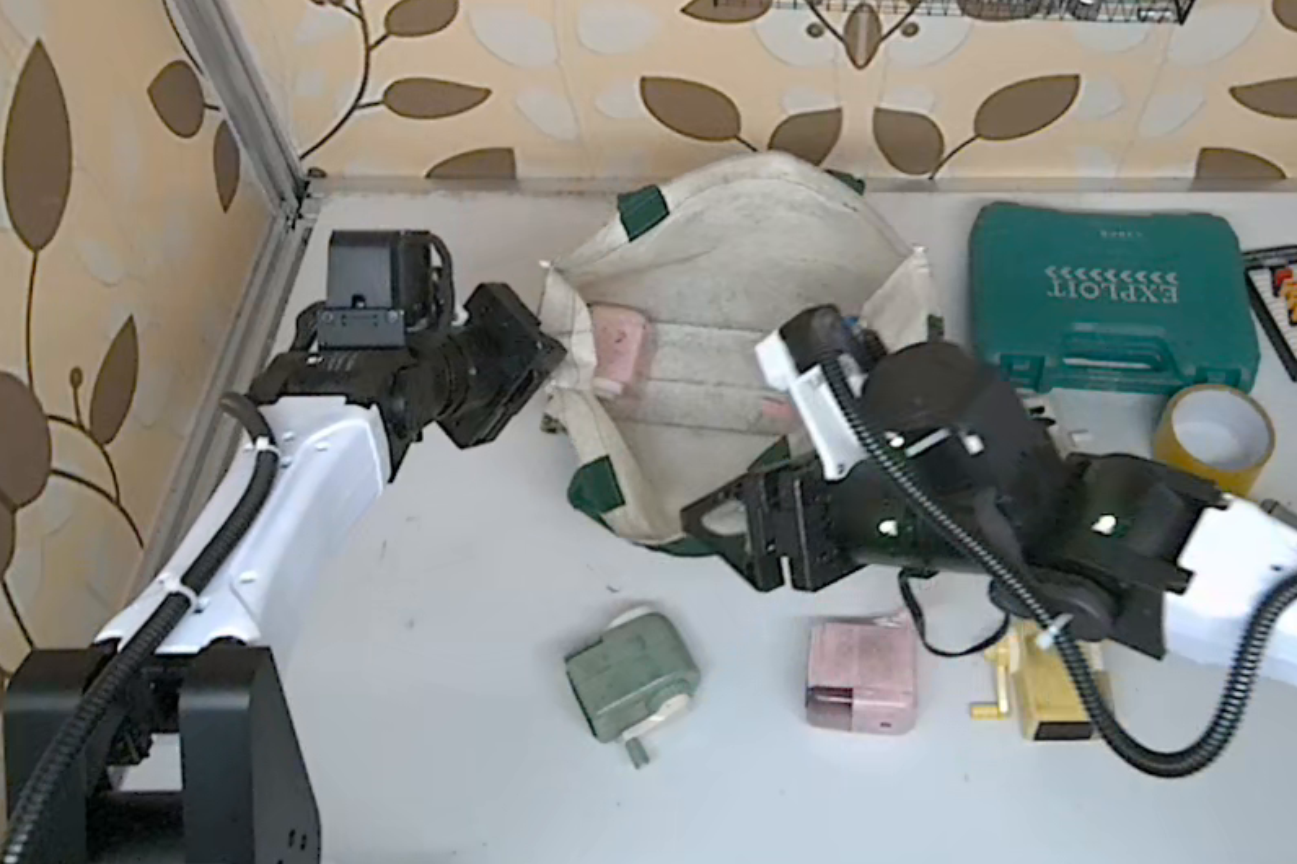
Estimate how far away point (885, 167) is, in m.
1.245
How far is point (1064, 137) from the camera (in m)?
1.208
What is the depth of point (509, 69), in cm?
113.6
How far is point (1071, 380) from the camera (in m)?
1.032
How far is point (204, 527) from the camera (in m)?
0.524
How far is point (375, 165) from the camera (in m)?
1.243
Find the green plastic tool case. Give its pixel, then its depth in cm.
(1076, 300), 106.7 cm
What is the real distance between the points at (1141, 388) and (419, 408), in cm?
62.9
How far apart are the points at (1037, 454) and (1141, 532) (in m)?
0.059
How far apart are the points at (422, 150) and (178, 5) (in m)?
0.260
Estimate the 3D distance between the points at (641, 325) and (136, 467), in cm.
42.4
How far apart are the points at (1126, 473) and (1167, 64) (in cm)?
68.8
